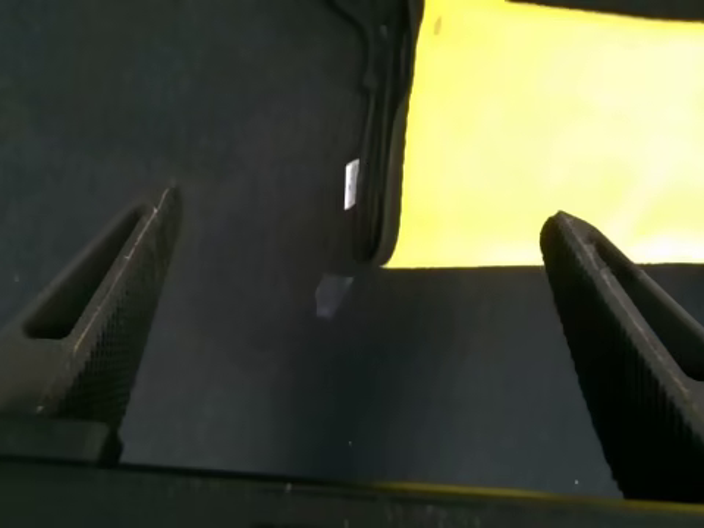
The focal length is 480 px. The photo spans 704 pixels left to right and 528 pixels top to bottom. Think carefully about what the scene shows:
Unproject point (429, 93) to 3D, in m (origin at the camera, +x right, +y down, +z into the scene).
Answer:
(0.040, -0.091, 0.256)

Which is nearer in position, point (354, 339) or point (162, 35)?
point (162, 35)

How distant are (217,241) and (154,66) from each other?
0.090 meters

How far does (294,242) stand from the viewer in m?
0.258

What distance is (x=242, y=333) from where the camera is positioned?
0.261 m

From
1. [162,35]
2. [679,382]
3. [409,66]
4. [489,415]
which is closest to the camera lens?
[679,382]

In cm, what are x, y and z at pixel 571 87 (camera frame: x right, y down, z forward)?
(12.4, -10.1, 28.0)

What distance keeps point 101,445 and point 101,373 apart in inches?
0.97

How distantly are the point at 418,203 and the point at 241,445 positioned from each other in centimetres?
17.5

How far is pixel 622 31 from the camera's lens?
0.276 metres

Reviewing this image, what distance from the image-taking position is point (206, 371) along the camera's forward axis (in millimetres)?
259

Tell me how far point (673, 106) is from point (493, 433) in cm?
23.6

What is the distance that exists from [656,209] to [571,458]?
0.189 m

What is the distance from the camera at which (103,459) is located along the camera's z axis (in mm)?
61

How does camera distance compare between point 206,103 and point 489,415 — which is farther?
point 489,415

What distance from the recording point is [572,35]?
0.267 meters

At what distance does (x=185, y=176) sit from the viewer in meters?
0.232

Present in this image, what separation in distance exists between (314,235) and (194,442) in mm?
138

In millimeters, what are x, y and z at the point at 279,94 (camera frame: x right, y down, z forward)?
(-37, -86, 238)

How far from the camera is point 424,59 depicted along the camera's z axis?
9.85 inches

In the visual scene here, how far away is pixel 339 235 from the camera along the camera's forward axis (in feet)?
0.873

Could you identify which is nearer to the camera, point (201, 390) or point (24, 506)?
point (24, 506)

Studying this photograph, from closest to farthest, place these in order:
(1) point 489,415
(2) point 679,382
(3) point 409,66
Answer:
(2) point 679,382
(3) point 409,66
(1) point 489,415
